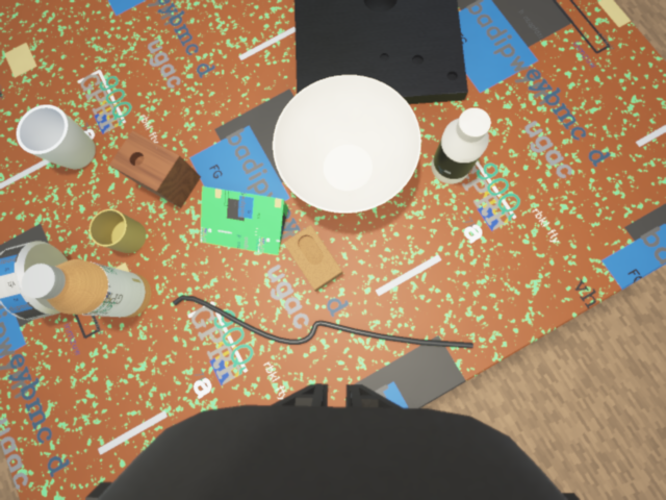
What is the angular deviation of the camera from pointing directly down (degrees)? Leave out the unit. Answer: 12
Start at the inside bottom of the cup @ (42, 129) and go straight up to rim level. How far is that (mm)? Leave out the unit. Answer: 55
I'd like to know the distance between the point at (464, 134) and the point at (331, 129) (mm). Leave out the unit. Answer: 168
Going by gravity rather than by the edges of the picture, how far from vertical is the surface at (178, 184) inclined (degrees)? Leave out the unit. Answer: 0
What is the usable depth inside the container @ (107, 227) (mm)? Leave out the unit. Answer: 40
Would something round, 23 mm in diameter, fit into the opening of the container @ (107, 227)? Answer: yep
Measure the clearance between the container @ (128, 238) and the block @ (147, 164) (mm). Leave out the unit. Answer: 40
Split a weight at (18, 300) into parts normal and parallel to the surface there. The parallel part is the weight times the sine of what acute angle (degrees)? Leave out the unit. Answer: 40
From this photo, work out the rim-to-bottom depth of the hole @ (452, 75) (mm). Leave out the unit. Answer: 5
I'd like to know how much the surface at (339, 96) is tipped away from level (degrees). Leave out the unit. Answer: 59
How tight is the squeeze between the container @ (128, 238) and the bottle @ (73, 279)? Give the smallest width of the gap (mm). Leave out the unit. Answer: 25
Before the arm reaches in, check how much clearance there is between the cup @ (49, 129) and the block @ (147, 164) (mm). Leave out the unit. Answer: 70
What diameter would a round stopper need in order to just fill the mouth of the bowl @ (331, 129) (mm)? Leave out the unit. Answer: 156
